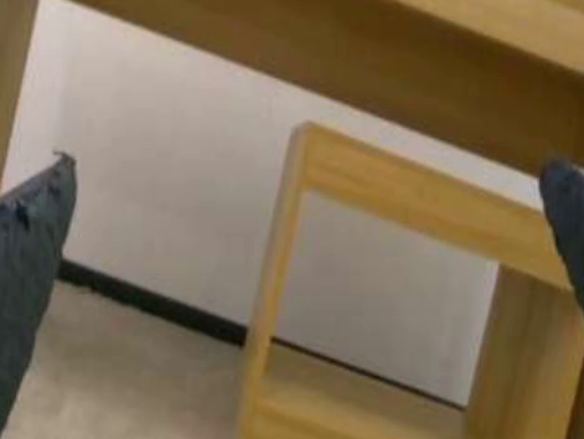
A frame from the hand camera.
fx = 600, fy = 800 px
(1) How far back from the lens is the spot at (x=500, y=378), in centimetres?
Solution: 140.4 centimetres, roughly.
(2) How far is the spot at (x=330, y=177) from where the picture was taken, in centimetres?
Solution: I'd say 111.2 centimetres.
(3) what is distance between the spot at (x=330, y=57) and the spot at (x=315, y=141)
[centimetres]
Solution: 40.5 centimetres or so.
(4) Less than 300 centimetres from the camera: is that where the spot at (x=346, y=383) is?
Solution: yes
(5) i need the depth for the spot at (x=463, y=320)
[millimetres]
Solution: Looks like 1858 millimetres.
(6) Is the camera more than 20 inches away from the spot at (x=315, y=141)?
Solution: yes
